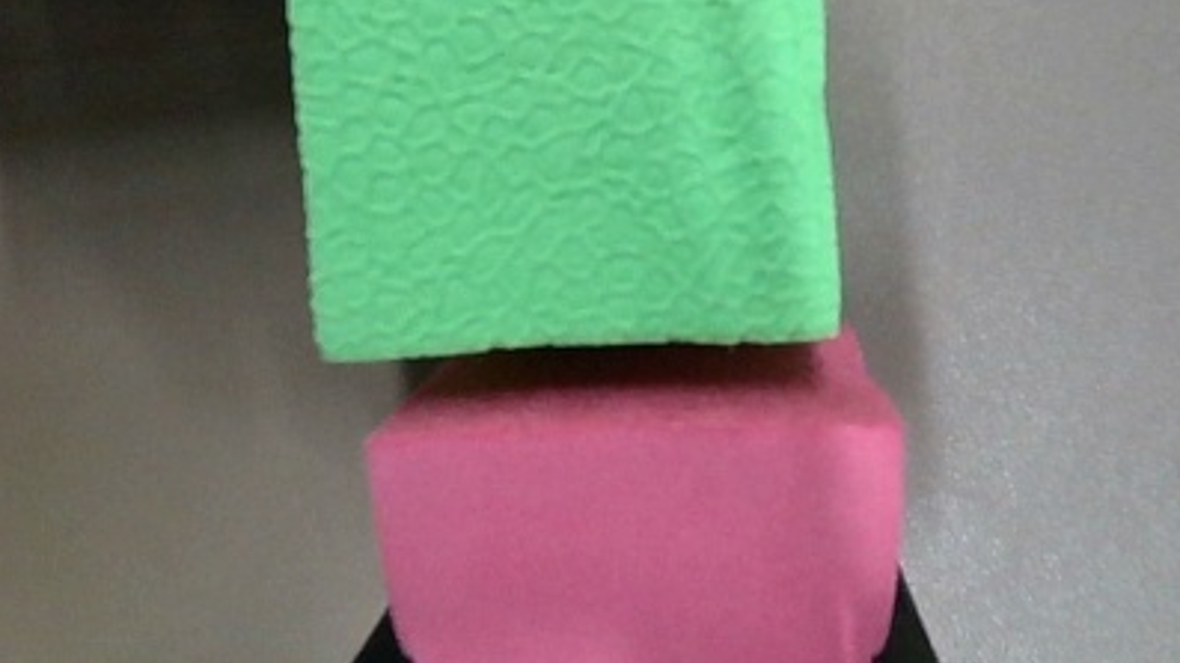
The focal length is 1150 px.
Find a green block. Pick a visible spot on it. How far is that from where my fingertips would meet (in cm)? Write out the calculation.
Where the fingertips would meet: pixel (659, 599), depth ≈ 16.4 cm
Green block: pixel (560, 28), depth ≈ 12.4 cm
Ahead = object depth - fingertip depth = 12.4 - 16.4 = -4.0 cm
Right of the fingertips ≈ -0.8 cm
Down from the fingertips ≈ -7.6 cm
Distance = √(ahead² + right² + down²) = √((-4.0)² + (-0.8)² + (-7.6)²) = 8.6 cm
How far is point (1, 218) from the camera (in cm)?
18.4
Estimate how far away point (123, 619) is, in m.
0.19
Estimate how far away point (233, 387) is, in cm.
18.6
